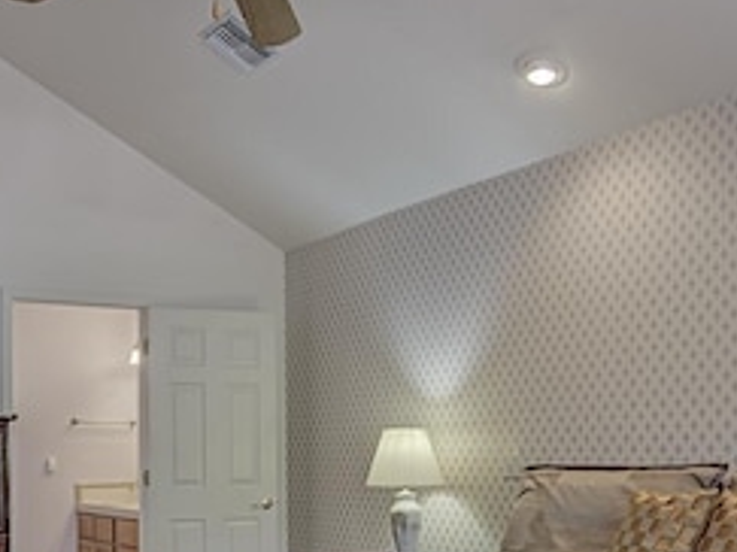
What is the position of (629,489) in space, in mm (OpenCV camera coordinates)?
(897, 755, 3622)

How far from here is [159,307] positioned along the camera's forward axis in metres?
5.42

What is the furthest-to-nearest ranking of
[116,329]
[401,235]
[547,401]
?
[116,329] > [401,235] > [547,401]

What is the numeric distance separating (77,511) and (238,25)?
4.48 m

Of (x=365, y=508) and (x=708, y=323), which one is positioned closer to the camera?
(x=708, y=323)

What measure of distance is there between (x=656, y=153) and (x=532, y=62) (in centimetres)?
59

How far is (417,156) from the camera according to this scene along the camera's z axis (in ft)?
15.6

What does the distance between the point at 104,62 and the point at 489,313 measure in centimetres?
217

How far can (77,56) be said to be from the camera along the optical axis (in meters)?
4.94

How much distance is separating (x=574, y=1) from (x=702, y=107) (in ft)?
2.19

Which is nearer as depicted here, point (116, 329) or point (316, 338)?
point (316, 338)

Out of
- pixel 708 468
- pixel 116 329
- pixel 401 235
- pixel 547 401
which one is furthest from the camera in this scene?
pixel 116 329

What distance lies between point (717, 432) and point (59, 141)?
11.6 feet

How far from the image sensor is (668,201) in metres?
3.98

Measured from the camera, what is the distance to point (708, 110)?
3.88 meters

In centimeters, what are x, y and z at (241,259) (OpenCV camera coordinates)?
(-76, -9, 597)

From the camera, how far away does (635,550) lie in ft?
10.7

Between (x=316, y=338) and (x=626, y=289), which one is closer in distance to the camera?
(x=626, y=289)

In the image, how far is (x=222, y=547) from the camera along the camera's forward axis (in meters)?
5.43

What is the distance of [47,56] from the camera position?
505 centimetres

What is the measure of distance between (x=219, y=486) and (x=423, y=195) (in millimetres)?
1905

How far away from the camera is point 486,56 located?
3977 mm

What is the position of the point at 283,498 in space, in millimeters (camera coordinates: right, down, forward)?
(-511, 1335, 5957)
